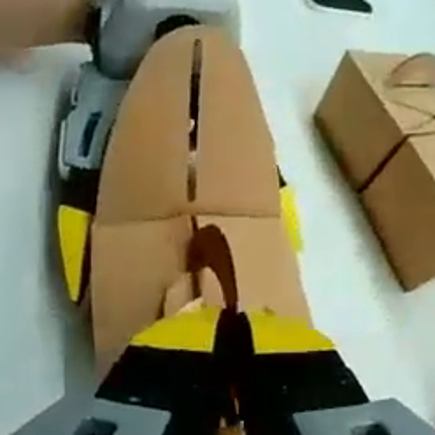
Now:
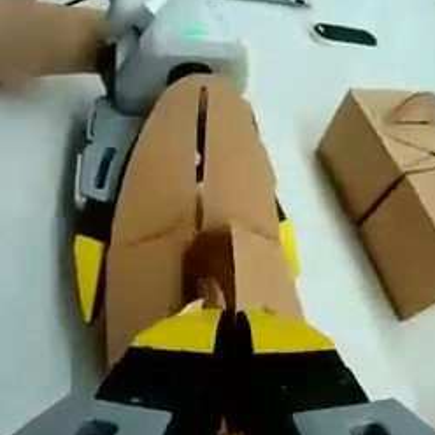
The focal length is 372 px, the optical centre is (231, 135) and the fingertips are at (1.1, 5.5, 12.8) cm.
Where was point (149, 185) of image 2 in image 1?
[139, 157]
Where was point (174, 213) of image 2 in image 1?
[165, 187]
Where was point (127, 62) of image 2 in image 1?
[111, 19]
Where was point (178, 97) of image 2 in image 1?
[167, 52]
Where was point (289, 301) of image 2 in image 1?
[291, 290]
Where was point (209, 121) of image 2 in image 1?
[203, 82]
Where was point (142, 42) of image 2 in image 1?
out of view
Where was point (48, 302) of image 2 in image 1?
[36, 282]
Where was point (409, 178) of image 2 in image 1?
[412, 140]
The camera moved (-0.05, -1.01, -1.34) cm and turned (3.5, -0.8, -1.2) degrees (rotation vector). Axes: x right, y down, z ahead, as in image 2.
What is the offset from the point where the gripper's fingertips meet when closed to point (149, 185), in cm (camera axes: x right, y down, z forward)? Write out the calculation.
In image 1: (139, 157)
Lens distortion: small
With the camera's turn undone = (139, 157) rotated by (-3.5, 0.8, 1.2) degrees = (143, 178)
Disparity in y = 178 - 185 = -7 px, too small to triangulate
Estimated depth ~ 16.6 cm
Right of the camera = (x - centre x) * depth / focal length = (149 - 231) * 16.6 / 372 = -3.7 cm
Down from the camera = (y - centre y) * depth / focal length = (185 - 135) * 16.6 / 372 = 2.2 cm
Offset = (right, down, depth) - fingertips = (-3.7, 2.2, 16.6) - (1.1, 5.5, 12.8) = (-4.8, -3.3, 3.8) cm
Would closing now pinch that exact spot? no
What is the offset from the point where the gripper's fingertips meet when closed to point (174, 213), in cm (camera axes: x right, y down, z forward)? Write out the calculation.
In image 1: (165, 187)
Lens distortion: too large to triangulate
Estimated depth ~ 15.6 cm
Right of the camera = (x - centre x) * depth / focal length = (174 - 231) * 15.6 / 372 = -2.4 cm
Down from the camera = (y - centre y) * depth / focal length = (213 - 135) * 15.6 / 372 = 3.3 cm
Offset = (right, down, depth) - fingertips = (-2.4, 3.3, 15.6) - (1.1, 5.5, 12.8) = (-3.5, -2.2, 2.8) cm
Would closing now pinch that exact spot? no
